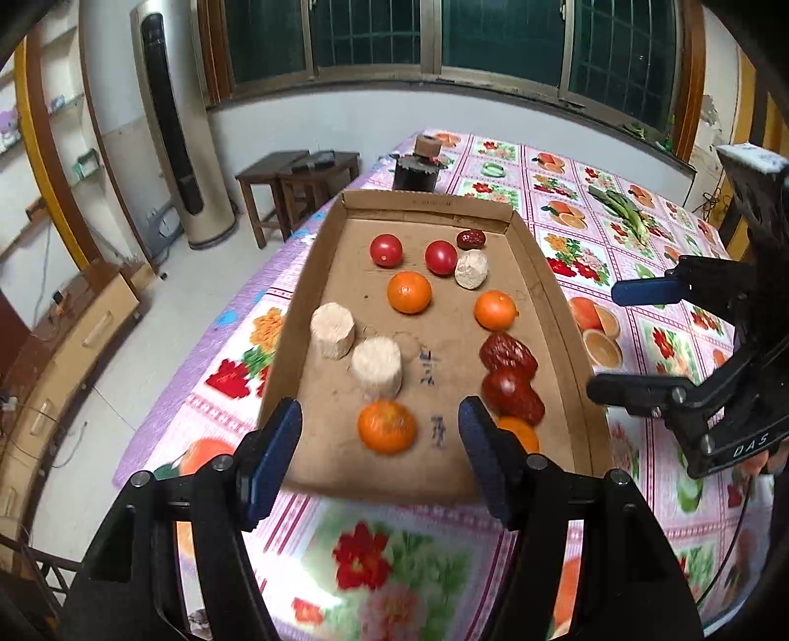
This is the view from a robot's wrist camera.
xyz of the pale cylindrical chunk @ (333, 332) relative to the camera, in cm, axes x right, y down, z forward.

-3.1, 0.6, 20.5

